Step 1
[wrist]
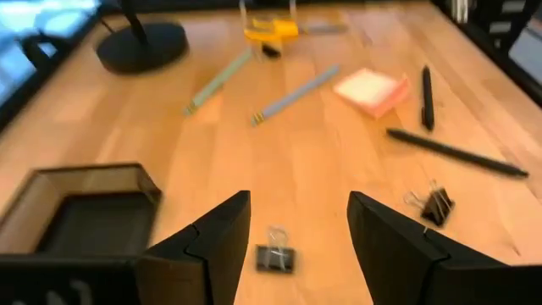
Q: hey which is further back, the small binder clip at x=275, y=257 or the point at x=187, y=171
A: point at x=187, y=171
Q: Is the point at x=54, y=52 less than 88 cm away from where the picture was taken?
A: yep
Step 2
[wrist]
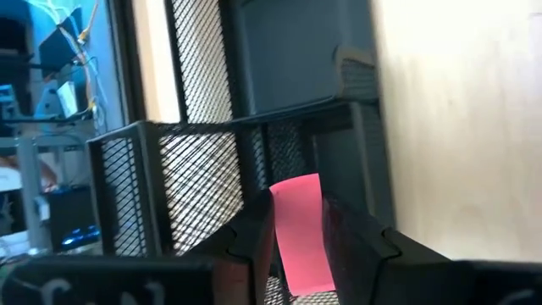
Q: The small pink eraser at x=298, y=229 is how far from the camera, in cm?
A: 10.5
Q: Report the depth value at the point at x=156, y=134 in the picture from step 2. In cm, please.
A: 10.5
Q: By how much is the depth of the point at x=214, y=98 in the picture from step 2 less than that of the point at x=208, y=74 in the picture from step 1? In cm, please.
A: 21.0
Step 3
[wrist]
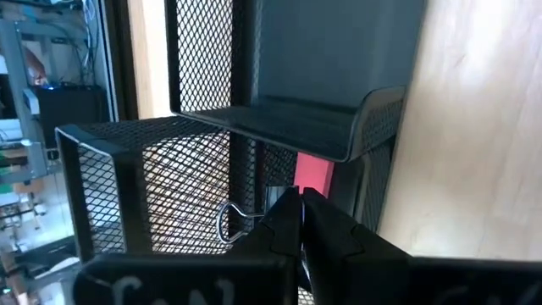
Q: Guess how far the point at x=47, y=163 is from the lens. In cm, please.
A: 230.4
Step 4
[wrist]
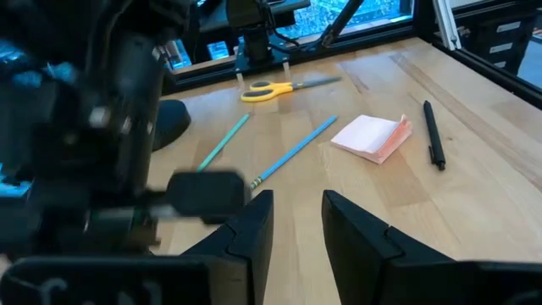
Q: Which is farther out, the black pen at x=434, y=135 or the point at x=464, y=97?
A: point at x=464, y=97
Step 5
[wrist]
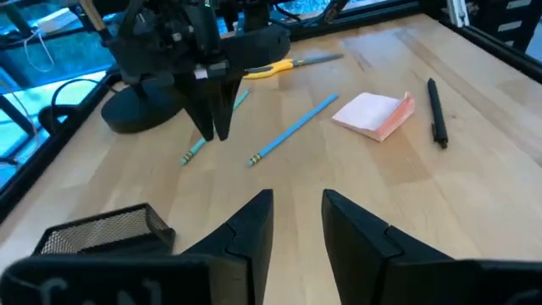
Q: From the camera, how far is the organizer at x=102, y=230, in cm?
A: 29.4
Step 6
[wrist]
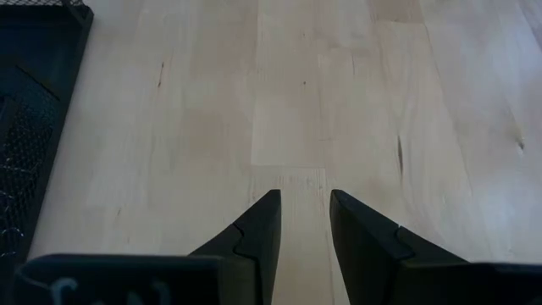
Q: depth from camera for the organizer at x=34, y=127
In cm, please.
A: 15.1
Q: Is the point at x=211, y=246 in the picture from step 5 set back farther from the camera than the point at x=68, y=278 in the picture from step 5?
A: yep
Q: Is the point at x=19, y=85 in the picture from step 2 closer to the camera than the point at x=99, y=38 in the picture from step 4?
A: nope
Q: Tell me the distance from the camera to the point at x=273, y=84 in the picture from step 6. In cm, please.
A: 19.7
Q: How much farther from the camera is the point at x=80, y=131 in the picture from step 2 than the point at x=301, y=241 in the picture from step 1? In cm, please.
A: 250.0
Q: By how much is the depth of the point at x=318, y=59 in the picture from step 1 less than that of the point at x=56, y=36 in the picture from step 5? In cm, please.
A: 108.2
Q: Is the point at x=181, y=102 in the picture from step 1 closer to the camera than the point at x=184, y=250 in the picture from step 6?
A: nope
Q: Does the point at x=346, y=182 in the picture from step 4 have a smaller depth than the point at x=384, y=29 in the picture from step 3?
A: nope
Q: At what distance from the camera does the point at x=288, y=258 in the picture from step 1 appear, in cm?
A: 24.1
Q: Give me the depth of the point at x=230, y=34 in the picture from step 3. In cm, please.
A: 16.9
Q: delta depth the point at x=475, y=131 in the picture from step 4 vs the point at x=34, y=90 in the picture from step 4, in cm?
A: 22.0
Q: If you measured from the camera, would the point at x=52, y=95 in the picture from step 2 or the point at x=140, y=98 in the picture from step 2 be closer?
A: point at x=140, y=98 in the picture from step 2
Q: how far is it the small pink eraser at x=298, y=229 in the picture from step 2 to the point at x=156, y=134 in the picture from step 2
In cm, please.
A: 6.5
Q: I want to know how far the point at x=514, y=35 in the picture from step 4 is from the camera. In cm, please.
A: 57.2
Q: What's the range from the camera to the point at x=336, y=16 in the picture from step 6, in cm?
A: 22.9
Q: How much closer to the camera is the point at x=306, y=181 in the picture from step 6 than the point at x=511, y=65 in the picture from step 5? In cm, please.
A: 22.1
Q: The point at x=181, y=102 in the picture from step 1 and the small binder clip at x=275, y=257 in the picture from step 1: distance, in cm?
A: 26.1
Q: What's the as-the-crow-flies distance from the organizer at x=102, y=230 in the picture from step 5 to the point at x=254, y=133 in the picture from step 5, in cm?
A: 21.6
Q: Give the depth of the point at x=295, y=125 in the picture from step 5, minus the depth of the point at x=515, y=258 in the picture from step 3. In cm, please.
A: 26.9
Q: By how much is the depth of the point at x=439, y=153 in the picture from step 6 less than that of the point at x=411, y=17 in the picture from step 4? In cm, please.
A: 43.6
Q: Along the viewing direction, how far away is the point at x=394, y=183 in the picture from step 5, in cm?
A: 27.8
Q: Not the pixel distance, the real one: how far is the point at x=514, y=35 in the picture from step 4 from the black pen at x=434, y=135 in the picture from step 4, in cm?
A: 45.1
